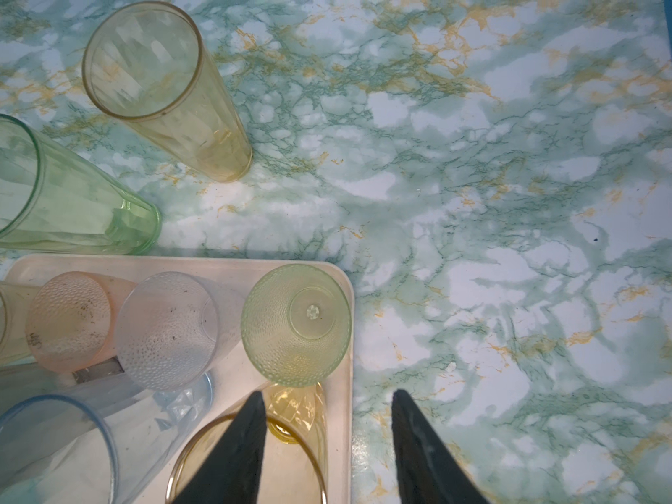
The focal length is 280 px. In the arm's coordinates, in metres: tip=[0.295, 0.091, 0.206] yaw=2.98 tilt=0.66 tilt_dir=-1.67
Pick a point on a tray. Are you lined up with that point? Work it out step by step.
Tray: pixel (236, 379)
Spot straight below the gripper: (331, 353)
Error right in the picture ≈ -0.098 m
Error up in the picture ≈ -0.039 m
Picture right, in the arm's axes = (cos(yaw), sin(yaw)) = (cos(2.98), sin(2.98)) = (-0.987, 0.161)
Picture up, in the arm's axes = (-sin(yaw), cos(yaw)) = (-0.161, -0.987)
Move = error right · picture right + error up · picture up = -0.098 · (-0.987, 0.161) + (-0.039) · (-0.161, -0.987) = (0.103, 0.023) m
New position = tip + move = (0.295, 0.091) + (0.103, 0.023) = (0.398, 0.114) m
Length of the move = √(0.103² + 0.023²) = 0.106 m
Lined up (within 0.02 m)? 0.106 ≥ 0.02, so no
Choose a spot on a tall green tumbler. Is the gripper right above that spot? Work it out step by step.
Tall green tumbler: pixel (12, 191)
Spot straight below the gripper: (331, 353)
Error right in the picture ≈ -0.244 m
Error up in the picture ≈ 0.110 m
Picture right, in the arm's axes = (cos(yaw), sin(yaw)) = (cos(2.98), sin(2.98)) = (-0.987, 0.161)
Picture up, in the arm's axes = (-sin(yaw), cos(yaw)) = (-0.161, -0.987)
Move = error right · picture right + error up · picture up = -0.244 · (-0.987, 0.161) + 0.110 · (-0.161, -0.987) = (0.223, -0.148) m
New position = tip + move = (0.295, 0.091) + (0.223, -0.148) = (0.518, -0.057) m
Length of the move = √(0.223² + (-0.148)²) = 0.268 m
Lined up (within 0.02 m)? 0.268 ≥ 0.02, so no
